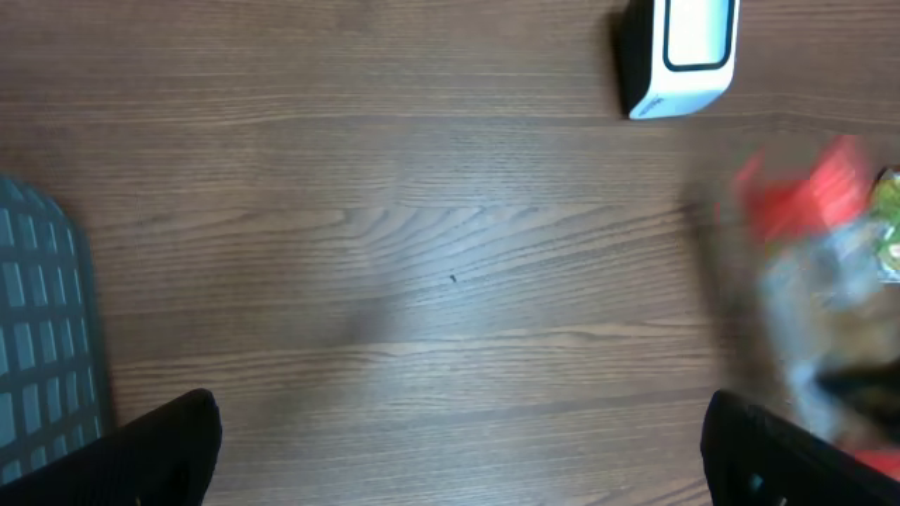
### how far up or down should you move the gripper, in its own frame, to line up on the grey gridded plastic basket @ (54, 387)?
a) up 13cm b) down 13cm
b) down 13cm

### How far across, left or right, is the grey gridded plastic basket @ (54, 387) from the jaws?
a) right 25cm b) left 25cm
b) left 25cm

